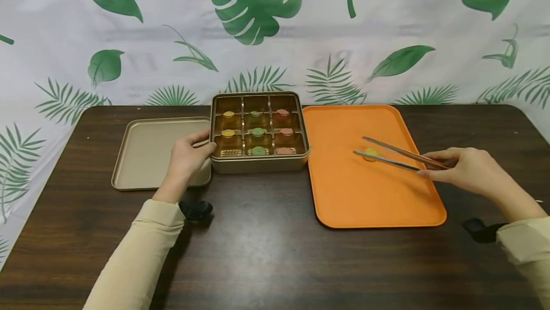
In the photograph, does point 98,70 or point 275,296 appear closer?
point 275,296

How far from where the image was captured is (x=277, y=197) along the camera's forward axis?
47.0 cm

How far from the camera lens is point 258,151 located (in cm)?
50.9

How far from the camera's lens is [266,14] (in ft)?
1.477

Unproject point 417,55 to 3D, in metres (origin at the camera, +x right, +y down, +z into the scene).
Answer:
(0.274, -0.214, 0.534)

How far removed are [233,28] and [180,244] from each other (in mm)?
425

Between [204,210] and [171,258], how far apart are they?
10.6 cm

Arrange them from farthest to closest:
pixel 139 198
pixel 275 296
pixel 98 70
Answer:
pixel 98 70 → pixel 139 198 → pixel 275 296

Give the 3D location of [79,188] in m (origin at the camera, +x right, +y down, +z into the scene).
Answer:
(-0.364, 0.070, 0.447)

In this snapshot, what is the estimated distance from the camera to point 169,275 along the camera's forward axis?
14.97 inches

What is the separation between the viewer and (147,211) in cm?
32.9

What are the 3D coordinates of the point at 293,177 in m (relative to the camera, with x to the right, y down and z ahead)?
(0.035, 0.049, 0.498)

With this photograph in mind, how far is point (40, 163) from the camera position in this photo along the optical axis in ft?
1.587

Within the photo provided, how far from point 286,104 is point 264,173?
18.6cm

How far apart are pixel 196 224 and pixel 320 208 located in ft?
0.706

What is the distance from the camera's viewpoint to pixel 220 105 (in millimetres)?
555

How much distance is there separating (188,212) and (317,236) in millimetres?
215

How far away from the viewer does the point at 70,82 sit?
19.99 inches

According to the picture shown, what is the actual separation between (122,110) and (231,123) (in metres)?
0.261

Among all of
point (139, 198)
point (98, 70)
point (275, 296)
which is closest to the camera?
point (275, 296)

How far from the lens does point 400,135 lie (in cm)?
56.1

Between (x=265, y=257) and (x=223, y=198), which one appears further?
(x=223, y=198)
